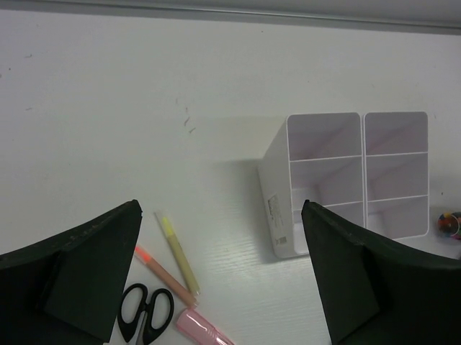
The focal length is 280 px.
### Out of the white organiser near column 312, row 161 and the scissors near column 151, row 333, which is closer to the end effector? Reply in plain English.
closer: the white organiser

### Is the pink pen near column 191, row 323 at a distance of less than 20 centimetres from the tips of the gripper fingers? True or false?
false

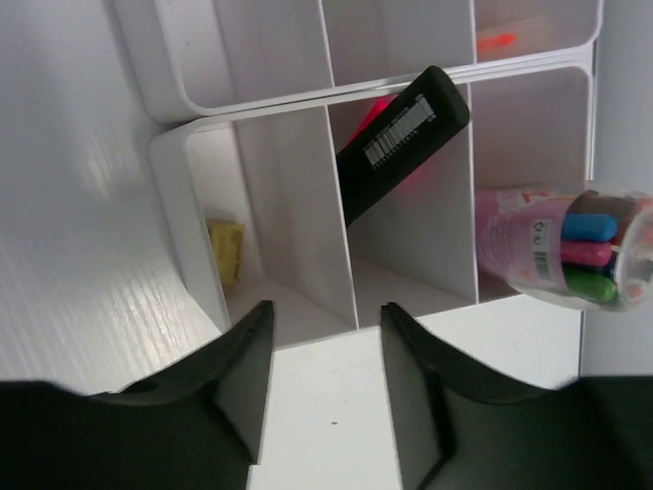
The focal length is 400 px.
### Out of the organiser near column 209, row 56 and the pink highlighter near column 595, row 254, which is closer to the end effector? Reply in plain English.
closer: the pink highlighter

